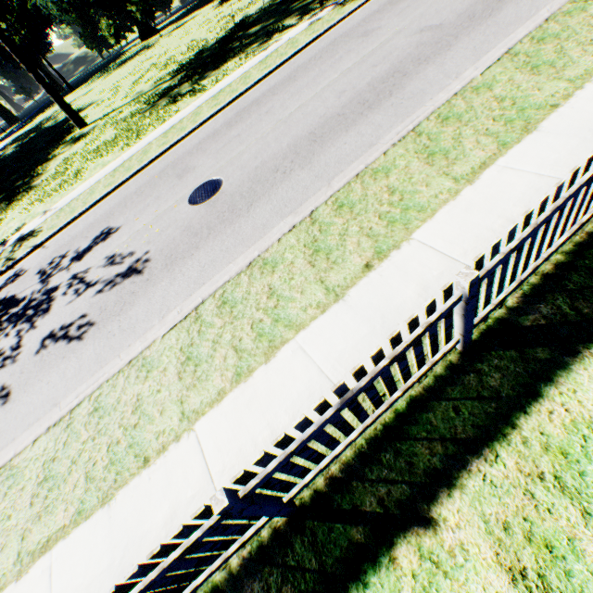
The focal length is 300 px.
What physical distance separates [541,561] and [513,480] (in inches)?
20.5

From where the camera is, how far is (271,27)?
17.4 metres

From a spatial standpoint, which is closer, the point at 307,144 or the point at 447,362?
the point at 447,362

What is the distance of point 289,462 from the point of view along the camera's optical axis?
2498mm

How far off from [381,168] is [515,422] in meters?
4.53

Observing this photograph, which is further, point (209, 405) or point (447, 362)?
point (209, 405)

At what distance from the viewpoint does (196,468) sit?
11.8 feet

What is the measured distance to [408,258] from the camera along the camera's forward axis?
413cm

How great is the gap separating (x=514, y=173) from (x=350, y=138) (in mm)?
3651

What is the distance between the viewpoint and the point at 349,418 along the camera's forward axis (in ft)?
10.6

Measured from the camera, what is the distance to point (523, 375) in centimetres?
292

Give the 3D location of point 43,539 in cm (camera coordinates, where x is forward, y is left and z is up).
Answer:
(384, 328, -315)

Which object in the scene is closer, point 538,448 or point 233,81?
point 538,448

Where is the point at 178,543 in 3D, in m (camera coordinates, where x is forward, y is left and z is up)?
(2.22, 0.88, -1.85)

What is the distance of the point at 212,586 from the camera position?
2924mm

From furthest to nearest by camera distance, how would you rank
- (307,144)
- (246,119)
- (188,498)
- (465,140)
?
1. (246,119)
2. (307,144)
3. (465,140)
4. (188,498)

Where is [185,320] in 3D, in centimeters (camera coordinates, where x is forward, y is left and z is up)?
(522, 195, -42)

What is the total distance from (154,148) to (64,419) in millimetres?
10939

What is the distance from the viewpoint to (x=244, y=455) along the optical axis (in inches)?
136

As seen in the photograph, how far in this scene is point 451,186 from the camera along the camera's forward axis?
15.0ft

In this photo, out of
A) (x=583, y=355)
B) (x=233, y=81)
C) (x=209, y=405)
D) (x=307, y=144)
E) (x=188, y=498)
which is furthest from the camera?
(x=233, y=81)

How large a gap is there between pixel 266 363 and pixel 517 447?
9.18 ft

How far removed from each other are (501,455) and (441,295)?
159 cm
